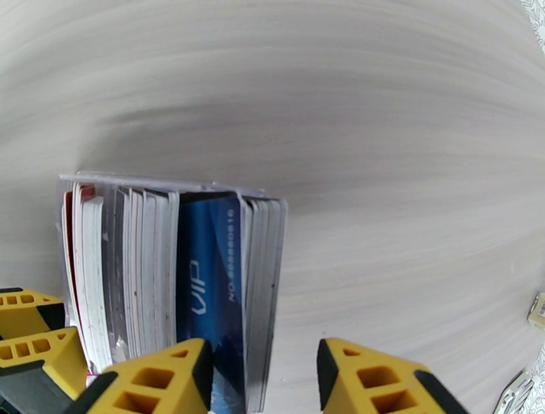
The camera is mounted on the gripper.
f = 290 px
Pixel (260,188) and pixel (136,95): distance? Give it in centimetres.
Somewhere around 9.5 cm.

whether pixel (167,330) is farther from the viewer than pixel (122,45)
No

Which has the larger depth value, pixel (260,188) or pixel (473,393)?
Pixel (473,393) is the more distant one.

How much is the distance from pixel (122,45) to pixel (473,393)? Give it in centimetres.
Approximately 46.9 cm.

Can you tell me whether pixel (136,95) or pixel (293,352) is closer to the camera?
Pixel (136,95) is closer.

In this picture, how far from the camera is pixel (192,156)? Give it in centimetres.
Approximately 15.6 cm.

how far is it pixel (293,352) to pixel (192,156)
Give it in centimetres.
approx 13.9 cm

